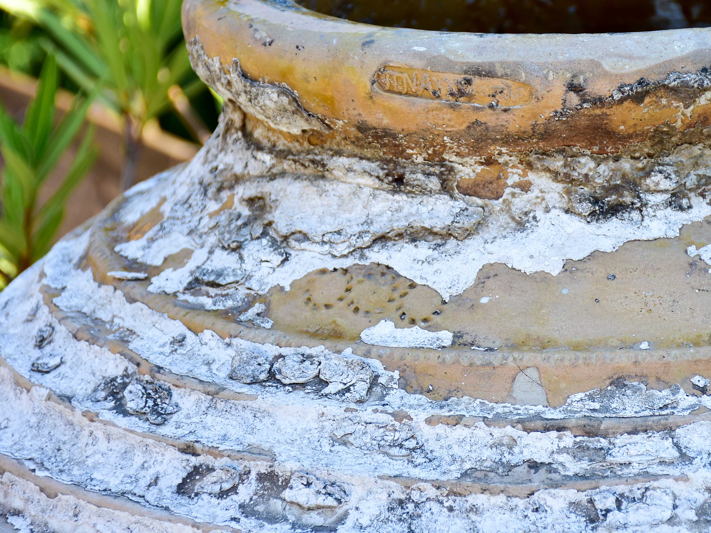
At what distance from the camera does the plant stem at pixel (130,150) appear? 123.6 centimeters.
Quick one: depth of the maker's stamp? 65.4 centimeters.
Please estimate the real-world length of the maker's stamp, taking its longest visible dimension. 7.2 centimeters.
